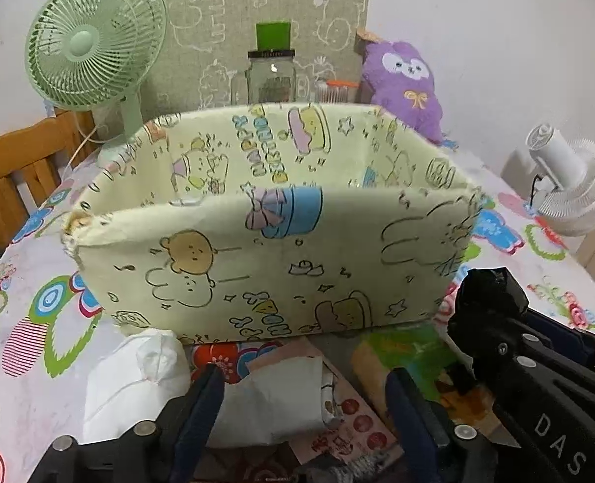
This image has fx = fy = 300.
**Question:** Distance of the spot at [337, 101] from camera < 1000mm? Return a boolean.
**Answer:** True

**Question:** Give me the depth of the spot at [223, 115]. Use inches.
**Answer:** The depth is 8.8in.

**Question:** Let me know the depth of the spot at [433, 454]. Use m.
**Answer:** The camera is 0.056m from the spot at [433, 454].

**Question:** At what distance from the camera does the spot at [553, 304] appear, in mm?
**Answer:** Approximately 191mm.

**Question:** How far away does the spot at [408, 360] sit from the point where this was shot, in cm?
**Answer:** Somewhere near 12.5cm.

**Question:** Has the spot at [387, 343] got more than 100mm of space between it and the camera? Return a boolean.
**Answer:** True

